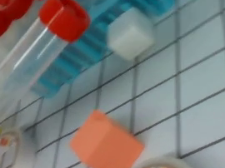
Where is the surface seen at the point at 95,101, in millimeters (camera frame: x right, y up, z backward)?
(-15, -16, -458)

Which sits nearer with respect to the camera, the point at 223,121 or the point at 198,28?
the point at 223,121

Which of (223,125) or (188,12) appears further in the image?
(188,12)

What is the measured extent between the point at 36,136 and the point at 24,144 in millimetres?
25

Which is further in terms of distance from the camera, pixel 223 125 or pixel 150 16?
pixel 150 16

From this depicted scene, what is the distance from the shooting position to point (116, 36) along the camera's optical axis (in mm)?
437

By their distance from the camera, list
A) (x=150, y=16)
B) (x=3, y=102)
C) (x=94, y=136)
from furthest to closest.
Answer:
(x=150, y=16) > (x=94, y=136) > (x=3, y=102)

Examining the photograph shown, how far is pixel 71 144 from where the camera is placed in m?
0.383

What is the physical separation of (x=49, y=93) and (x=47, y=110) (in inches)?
0.72

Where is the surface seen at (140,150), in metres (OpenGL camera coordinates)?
(0.021, -0.049, -0.372)

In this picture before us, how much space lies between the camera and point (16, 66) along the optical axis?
0.284m

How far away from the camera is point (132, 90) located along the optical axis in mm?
425

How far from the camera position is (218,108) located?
34.2cm

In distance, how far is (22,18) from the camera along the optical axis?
0.451 meters

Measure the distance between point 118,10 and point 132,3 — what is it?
0.045 feet

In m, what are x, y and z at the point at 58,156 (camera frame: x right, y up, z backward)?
(-0.047, -0.064, -0.452)

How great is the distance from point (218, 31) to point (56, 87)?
194 millimetres

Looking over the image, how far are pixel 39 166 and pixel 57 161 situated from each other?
2.4 centimetres

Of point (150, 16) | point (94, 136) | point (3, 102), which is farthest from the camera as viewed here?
point (150, 16)

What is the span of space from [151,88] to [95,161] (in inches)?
3.14

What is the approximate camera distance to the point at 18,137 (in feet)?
1.592

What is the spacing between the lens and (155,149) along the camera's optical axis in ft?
1.197

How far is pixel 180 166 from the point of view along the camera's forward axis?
312 millimetres
